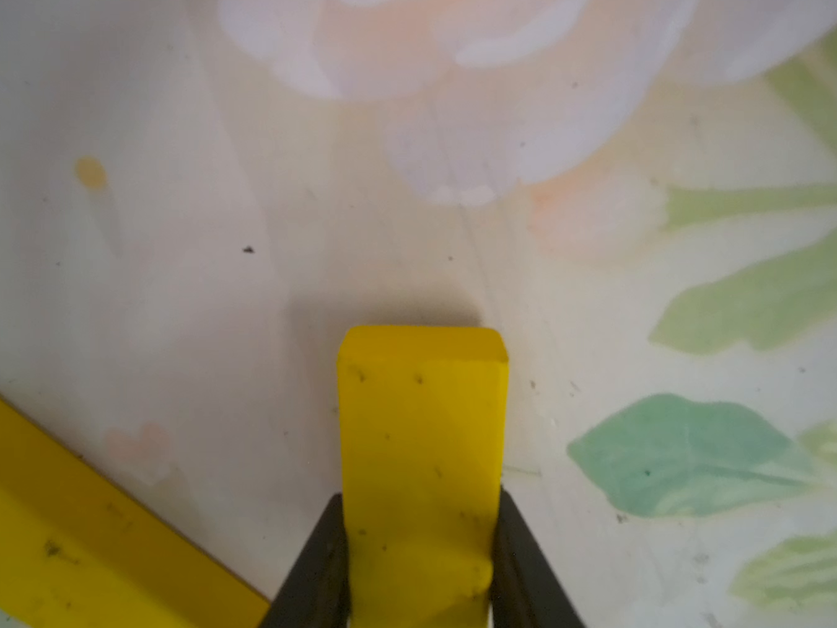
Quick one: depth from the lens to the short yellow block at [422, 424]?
Roughly 7.5 centimeters.
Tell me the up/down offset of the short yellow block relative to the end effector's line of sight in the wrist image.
3.2 centimeters up.
